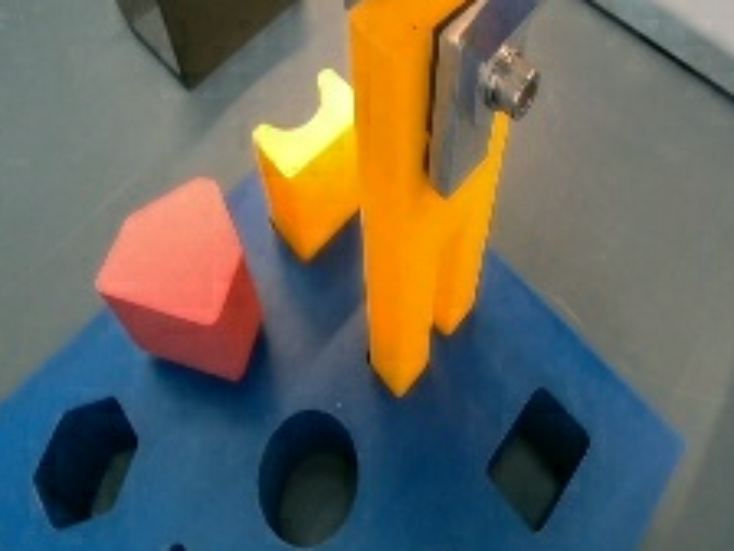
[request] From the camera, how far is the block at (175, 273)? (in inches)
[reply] 7.8 in.
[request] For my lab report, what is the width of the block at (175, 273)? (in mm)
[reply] 53 mm.
